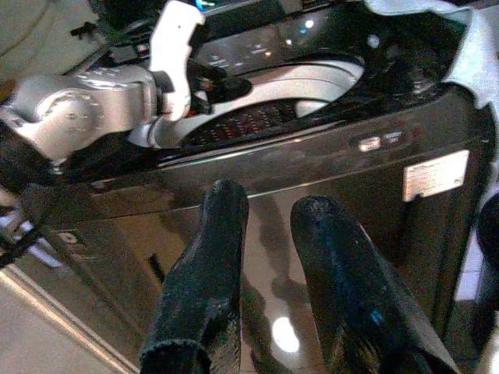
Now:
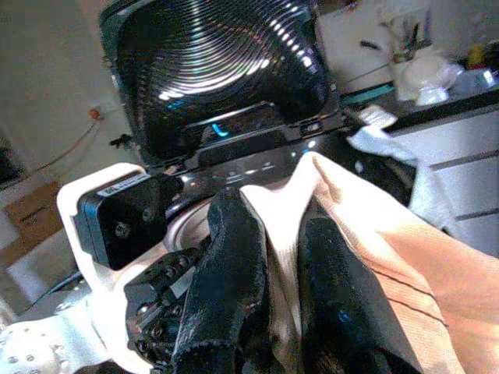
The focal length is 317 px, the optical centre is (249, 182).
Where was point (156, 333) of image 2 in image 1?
moved
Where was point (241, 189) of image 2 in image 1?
moved
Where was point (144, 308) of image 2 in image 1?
moved
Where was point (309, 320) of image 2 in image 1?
on the gripper
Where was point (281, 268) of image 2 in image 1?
moved
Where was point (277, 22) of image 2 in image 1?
out of view
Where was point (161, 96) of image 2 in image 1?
out of view
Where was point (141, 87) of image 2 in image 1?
out of view
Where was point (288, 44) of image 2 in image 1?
out of view
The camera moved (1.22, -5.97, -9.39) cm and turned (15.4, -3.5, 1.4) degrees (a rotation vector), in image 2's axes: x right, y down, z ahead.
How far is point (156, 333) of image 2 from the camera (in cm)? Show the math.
Same point in image 1: it moved, so can't triangulate
Depth by eye ≈ 14.5 cm
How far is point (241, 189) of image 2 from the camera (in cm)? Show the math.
Same point in image 1: it moved, so can't triangulate
Depth by eye ≈ 9.1 cm
